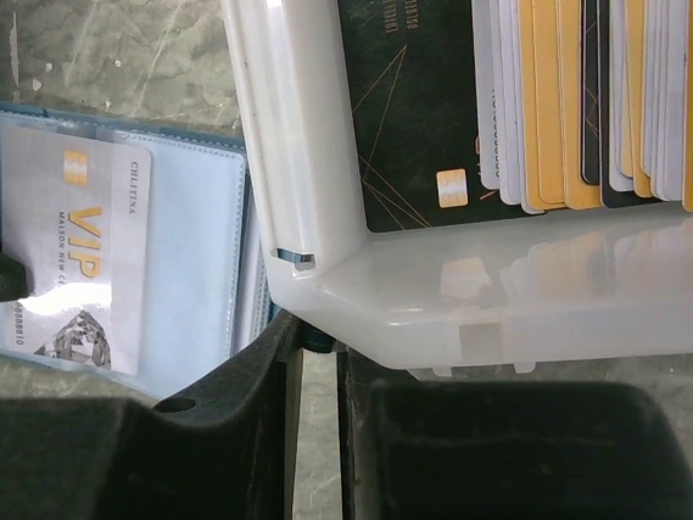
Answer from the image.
Which one's further back, the point at <517, 205> or the point at <186, 342>?
=> point at <186, 342>
Which one's further back, the point at <274, 409> or the point at <417, 185>?
=> point at <417, 185>
Which one's further back, the point at <499, 115> or the point at <212, 238>?
=> point at <212, 238>
